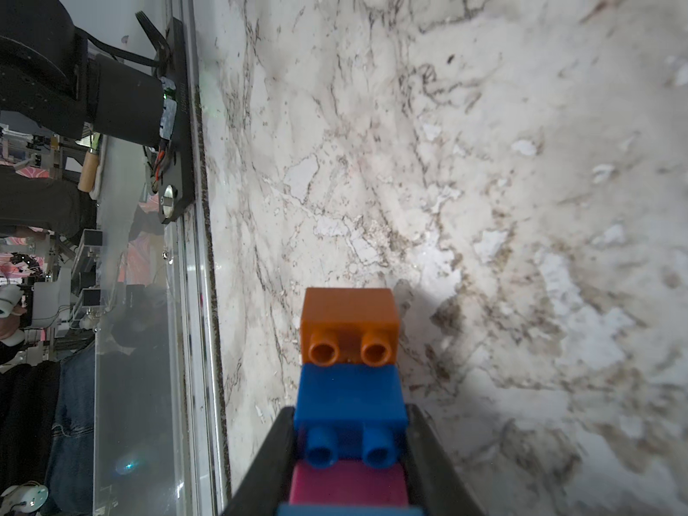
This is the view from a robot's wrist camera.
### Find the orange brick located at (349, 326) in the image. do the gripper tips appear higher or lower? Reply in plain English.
The gripper tips are lower in the image.

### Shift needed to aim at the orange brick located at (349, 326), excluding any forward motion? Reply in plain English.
Getting the TCP in line with the orange brick located at (349, 326) takes 0in to the right and 1in up.

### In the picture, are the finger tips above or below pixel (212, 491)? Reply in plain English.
In the picture, the finger tips are above pixel (212, 491).

